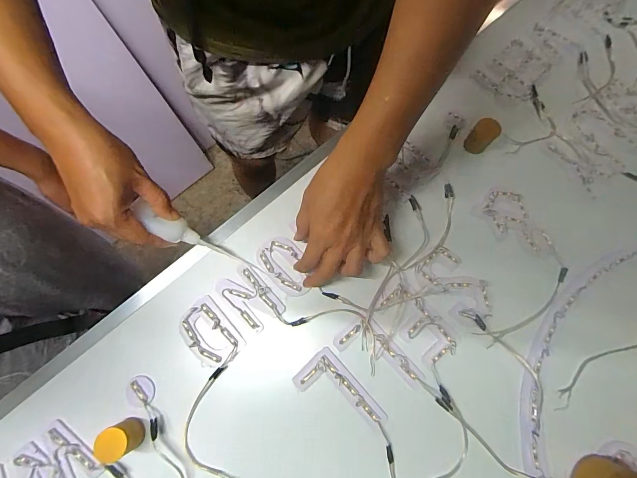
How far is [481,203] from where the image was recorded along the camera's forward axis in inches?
18.39

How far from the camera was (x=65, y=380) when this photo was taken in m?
0.41

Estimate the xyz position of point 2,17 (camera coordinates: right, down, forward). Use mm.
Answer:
(-259, -182, 278)

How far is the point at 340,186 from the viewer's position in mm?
348

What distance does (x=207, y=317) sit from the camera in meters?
0.42

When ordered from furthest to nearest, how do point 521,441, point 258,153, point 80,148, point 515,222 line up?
point 258,153 → point 515,222 → point 521,441 → point 80,148

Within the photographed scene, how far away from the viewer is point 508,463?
0.39 meters

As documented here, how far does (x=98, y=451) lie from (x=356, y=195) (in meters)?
0.37

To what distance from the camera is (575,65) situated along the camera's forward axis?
1.714 feet

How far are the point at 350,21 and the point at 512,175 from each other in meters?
0.30

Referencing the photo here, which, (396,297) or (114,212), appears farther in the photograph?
(396,297)

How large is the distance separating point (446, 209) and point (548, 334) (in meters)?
0.20

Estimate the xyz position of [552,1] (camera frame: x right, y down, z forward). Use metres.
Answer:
(0.383, -0.389, 0.555)

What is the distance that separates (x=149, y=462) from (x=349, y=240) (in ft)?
1.09

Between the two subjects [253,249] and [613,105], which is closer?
[253,249]

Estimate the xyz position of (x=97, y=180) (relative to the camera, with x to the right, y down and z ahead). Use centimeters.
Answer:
(-20.9, -5.5, 32.1)

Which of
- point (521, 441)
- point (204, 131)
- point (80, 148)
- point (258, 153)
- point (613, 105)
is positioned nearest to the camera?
point (80, 148)

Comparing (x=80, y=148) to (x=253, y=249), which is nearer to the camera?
(x=80, y=148)

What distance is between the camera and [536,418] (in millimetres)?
398

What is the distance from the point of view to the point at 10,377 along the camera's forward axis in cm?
41.5

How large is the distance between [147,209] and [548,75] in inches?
23.56

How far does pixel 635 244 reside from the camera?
1.485ft

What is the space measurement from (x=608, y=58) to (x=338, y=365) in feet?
2.06
